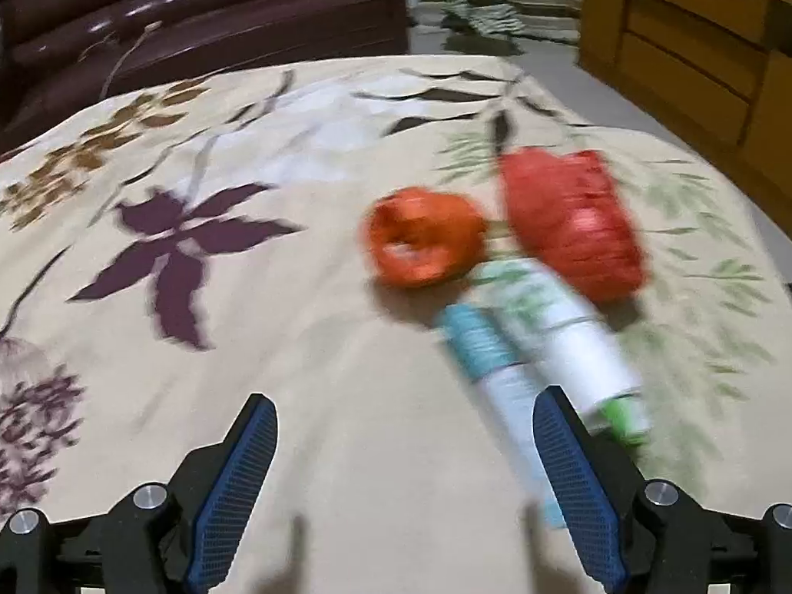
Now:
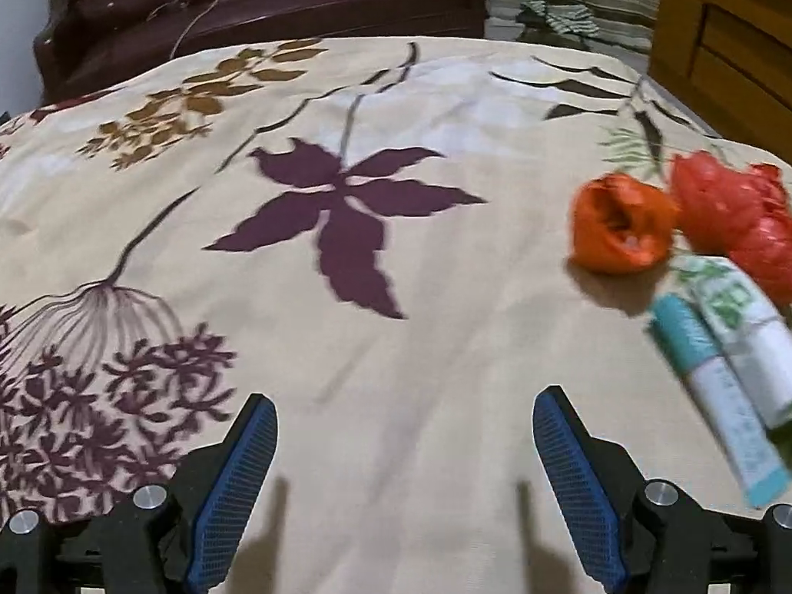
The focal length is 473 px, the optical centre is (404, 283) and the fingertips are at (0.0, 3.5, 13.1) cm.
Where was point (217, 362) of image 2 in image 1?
[69, 397]
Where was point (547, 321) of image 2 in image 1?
[336, 342]
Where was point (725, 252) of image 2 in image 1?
[538, 251]
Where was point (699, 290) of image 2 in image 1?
[499, 296]
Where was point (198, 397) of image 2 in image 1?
[56, 427]
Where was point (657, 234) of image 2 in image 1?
[451, 244]
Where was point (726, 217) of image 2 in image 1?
[534, 214]
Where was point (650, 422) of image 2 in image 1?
[433, 440]
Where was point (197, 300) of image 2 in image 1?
[58, 346]
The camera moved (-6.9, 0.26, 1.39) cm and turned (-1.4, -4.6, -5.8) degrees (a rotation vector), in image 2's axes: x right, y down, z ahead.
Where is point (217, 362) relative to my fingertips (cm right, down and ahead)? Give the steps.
In image 1: (69, 397)
Lens distortion: too large to triangulate
Depth by eye ~ 16.4 cm
Right of the camera ~ -6.9 cm
Down from the camera ~ 2.9 cm
From the fingertips = (right, down, depth) - fingertips = (-6.9, 2.9, 16.4) - (0.0, 3.5, 13.1) = (-6.9, -0.6, 3.3) cm
Is that point where the fingertips would close? no
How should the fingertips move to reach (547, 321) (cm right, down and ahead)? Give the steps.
In image 1: (336, 342)
Lens distortion: small
Without the rotation = (336, 342) rotated by (1.4, 4.6, 5.8) degrees = (370, 325)
Parallax in x = 370 - 547 = -177 px
Pixels from centre = 370 - 404 = -34 px
Depth = (focal length * move right - pixels from centre * move ahead) / parallax = (473 * (-6.9) - (-34) * 1.39) / (-177) = (-3263.7 - (-47.26)) / (-177) = -3216.44 / (-177) = 18.2 cm
Right of the camera ~ 5.7 cm
Down from the camera ~ 1.5 cm
From the fingertips = (right, down, depth) - fingertips = (5.7, 1.5, 18.2) - (0.0, 3.5, 13.1) = (5.7, -2.0, 5.1) cm
Is that point where the fingertips would close? no
